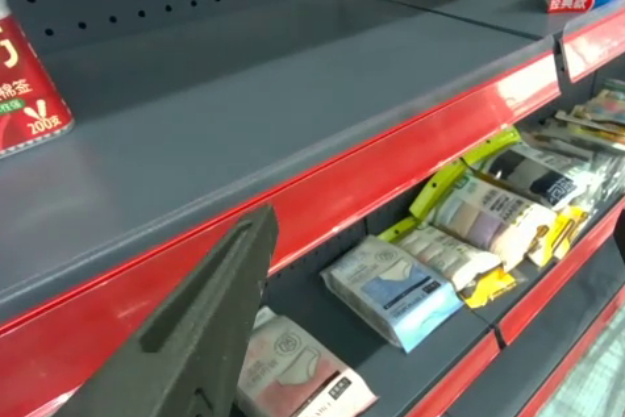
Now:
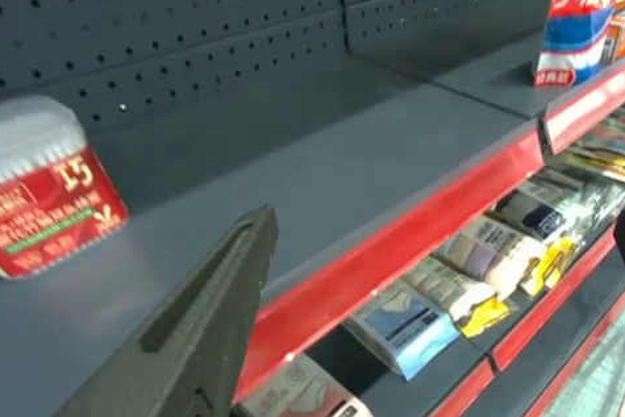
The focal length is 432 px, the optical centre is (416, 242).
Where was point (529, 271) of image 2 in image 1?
[537, 240]
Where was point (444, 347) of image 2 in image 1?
[446, 318]
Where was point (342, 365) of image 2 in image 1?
[336, 337]
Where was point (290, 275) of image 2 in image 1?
[261, 176]
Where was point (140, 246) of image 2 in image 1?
[83, 151]
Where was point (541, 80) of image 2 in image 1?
[556, 6]
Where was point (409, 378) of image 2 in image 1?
[409, 350]
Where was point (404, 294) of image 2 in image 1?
[404, 262]
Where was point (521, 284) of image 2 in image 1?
[528, 255]
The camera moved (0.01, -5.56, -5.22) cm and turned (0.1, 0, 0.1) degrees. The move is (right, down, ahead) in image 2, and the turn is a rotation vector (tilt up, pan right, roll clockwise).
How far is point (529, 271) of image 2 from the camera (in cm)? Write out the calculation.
Same point in image 1: (537, 240)
Lens distortion: small
Without the rotation = (537, 240) rotated by (-0.1, 0, -0.1) degrees = (537, 241)
Parallax in y = 241 − 271 = -30 px
Pixels from centre = 241 − 242 = -1 px
Depth = (focal length × move down − pixels from centre × move ahead) / parallax = (432 × (-5.56) − (-1) × (-5.22)) / (-30) = (-2401.92 − 5.22) / (-30) = -2407.14 / (-30) = 80.2 cm
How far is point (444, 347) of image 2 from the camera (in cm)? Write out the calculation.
Same point in image 1: (446, 318)
Lens distortion: small
Without the rotation = (446, 318) rotated by (-0.1, 0, -0.1) degrees = (446, 319)
Parallax in y = 319 − 347 = -28 px
Pixels from centre = 319 − 242 = 77 px
Depth = (focal length × move down − pixels from centre × move ahead) / parallax = (432 × (-5.56) − 77 × (-5.22)) / (-28) = (-2401.92 − (-401.94)) / (-28) = -1999.98 / (-28) = 71.4 cm
